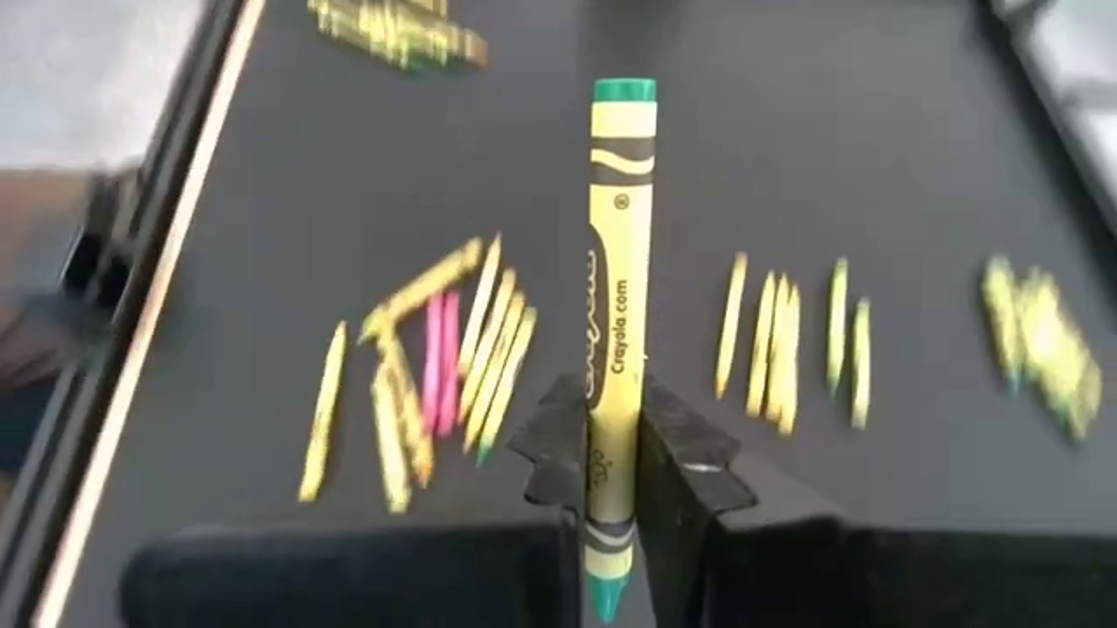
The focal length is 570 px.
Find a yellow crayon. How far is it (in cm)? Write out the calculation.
Pixel: (335, 356)
Edge pixels: (308, 501), (343, 323)
Span in the image = sqrt((343 - 308)**2 + (501 - 323)**2) = 181 px
Real span ~ 10.4 cm
Depth = focal length * real span / span in the image = 570 * 10.4 / 181 = 32.8 cm
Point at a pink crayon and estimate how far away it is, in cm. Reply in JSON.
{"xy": [447, 410], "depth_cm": 32.8}
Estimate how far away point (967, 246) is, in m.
0.448
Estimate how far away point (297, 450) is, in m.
0.312
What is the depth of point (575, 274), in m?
0.386
